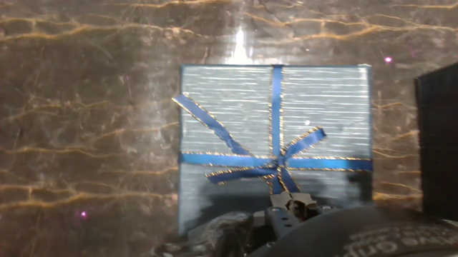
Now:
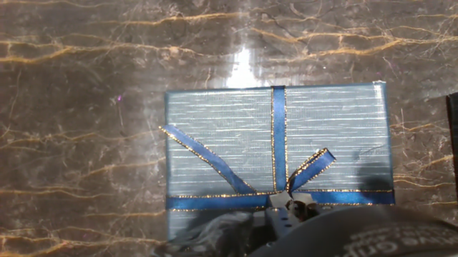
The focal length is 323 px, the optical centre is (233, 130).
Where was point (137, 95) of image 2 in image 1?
[144, 69]
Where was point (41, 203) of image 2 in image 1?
[61, 159]
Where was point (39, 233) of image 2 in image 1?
[59, 185]
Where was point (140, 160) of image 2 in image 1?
[146, 126]
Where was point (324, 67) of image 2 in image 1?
[307, 49]
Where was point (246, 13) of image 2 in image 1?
out of view
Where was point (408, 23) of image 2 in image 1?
[385, 11]
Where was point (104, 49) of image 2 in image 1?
[116, 28]
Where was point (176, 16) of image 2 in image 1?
[178, 0]
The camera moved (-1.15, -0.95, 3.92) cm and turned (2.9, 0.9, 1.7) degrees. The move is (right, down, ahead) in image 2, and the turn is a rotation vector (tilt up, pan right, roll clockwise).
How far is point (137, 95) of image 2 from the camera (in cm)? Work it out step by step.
In image 1: (144, 69)
Lens distortion: small
Corrected for the turn = (144, 69) rotated by (-2.9, -0.9, -1.7) degrees = (138, 88)
Disparity in y = 88 - 95 = -7 px, too small to triangulate
Estimated depth: about 24.9 cm
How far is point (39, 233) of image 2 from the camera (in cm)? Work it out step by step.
In image 1: (59, 185)
Lens distortion: small
Corrected for the turn = (59, 185) rotated by (-2.9, -0.9, -1.7) degrees = (53, 208)
Disparity in y = 208 - 233 = -25 px
Pixels from centre = 208 - 130 = 78 px
Depth = (focal length * move down - pixels from centre * move ahead) / disparity = (323 * (-0.95) - 78 * 3.92) / (-25) = (-306.85 - 305.76) / (-25) = -612.61 / (-25) = 24.5 cm
